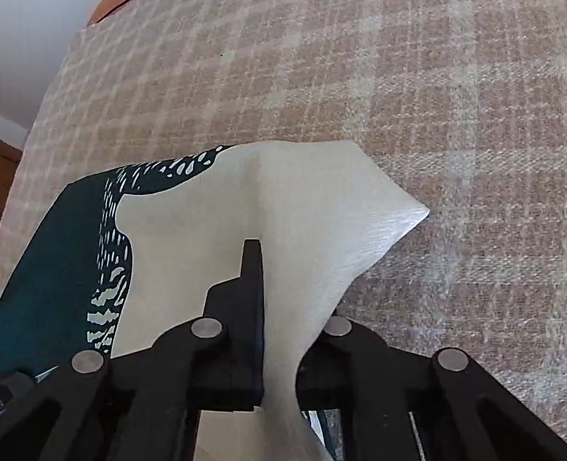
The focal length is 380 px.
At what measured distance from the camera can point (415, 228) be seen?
138 mm

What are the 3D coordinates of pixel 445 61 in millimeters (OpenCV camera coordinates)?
(73, -71, 145)

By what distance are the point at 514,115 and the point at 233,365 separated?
13.3 centimetres

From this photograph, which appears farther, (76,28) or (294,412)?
(76,28)

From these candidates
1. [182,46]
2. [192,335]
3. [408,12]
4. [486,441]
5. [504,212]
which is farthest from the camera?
[182,46]

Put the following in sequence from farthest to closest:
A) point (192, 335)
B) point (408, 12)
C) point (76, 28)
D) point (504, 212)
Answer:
point (76, 28) → point (408, 12) → point (504, 212) → point (192, 335)

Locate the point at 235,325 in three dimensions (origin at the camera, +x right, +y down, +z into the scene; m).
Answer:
(-0.011, 0.024, 0.091)

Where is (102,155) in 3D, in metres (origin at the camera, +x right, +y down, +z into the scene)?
(-0.149, -0.058, 0.284)

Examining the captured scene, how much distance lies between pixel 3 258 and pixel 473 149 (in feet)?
1.681

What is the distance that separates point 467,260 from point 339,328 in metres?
0.065

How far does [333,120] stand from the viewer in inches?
6.72

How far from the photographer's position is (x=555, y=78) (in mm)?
116

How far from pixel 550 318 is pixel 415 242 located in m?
0.060

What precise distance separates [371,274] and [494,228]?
0.165 ft

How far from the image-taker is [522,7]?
0.127 m

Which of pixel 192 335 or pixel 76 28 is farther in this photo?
pixel 76 28

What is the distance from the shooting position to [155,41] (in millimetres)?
288

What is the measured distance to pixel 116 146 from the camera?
0.272m

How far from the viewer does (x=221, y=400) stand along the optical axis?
7.6cm

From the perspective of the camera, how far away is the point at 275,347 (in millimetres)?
90

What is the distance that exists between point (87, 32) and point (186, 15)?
275 mm

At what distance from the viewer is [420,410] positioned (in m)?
0.076

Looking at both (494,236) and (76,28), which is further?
(76,28)
